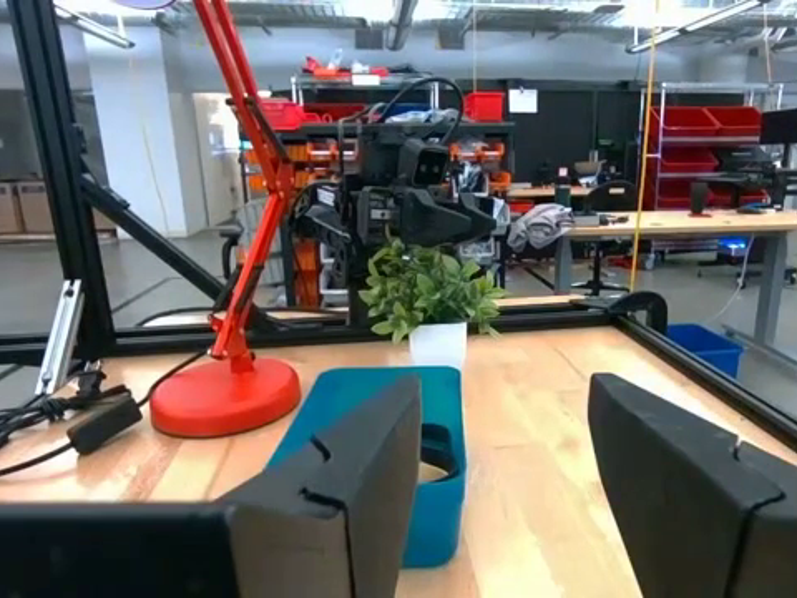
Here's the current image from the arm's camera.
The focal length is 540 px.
**Sideways adjustment for the teal-blue bin at (346,384)?
Options: left by 4 inches | right by 4 inches**
left by 4 inches

**Tell me the along-axis distance from the gripper's tips to the teal-blue bin at (346,384).
Options: 13 inches | 21 inches**
13 inches

